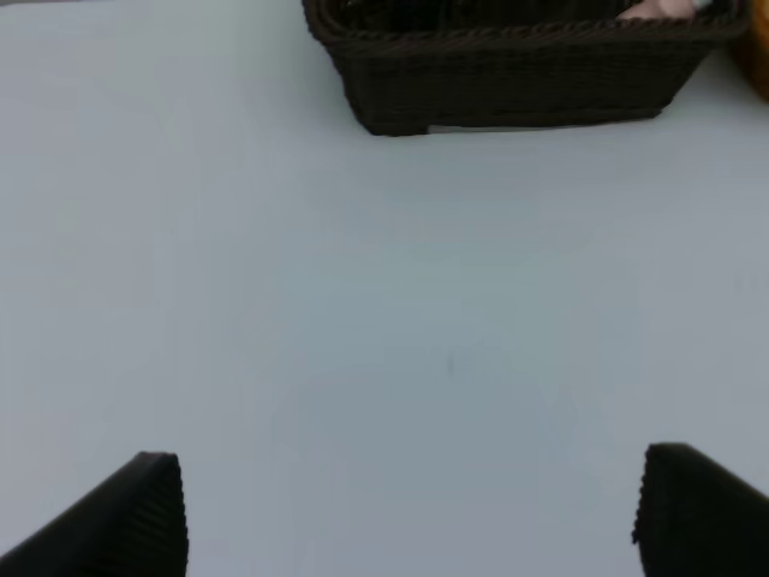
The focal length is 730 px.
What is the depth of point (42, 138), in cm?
51.8
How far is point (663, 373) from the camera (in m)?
0.433
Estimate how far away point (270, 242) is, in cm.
47.6
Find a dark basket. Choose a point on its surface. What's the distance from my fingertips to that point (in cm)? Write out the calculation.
Where the fingertips would meet: pixel (410, 470), depth ≈ 12.4 cm
Dark basket: pixel (517, 79), depth ≈ 48.7 cm
Forward = object depth − fingertip depth = 48.7 − 12.4 = 36.3 cm
Right of the fingertips ≈ 8.1 cm
Down from the fingertips ≈ -17.2 cm
Distance = √(forward² + right² + down²) = √(36.3² + 8.1² + (-17.2)²) = 41.0 cm
